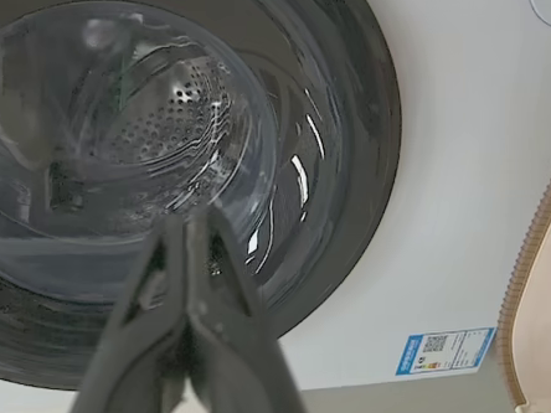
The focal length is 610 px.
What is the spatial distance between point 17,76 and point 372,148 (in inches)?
12.42

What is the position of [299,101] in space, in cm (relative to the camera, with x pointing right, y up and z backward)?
(1.9, 9.1, -53.4)

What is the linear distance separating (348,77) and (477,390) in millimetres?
486

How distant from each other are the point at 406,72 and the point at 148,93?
8.95 inches

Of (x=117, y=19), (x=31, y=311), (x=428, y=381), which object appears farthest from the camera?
(x=428, y=381)

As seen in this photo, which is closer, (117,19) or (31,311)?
(117,19)

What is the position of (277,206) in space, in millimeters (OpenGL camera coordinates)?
(0, 0, -592)

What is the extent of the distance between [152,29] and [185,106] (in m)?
0.082

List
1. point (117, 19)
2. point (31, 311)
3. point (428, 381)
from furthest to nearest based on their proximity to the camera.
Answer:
point (428, 381)
point (31, 311)
point (117, 19)

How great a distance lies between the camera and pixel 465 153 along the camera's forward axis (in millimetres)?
609

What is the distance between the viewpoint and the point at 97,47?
1.661 feet

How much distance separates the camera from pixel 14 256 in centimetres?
59.4

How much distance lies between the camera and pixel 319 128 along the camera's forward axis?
544 millimetres

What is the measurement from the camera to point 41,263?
0.607 m

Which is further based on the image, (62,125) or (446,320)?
(446,320)

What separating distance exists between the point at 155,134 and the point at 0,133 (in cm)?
14.3

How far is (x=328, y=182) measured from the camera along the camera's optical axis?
0.569m

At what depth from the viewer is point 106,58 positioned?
516 millimetres

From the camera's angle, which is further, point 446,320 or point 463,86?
point 446,320

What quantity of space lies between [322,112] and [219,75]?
9.6 cm

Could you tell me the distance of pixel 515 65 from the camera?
0.570m

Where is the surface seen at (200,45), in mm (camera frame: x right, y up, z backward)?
(-65, 138, -515)

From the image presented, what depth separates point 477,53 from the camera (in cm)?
55.5
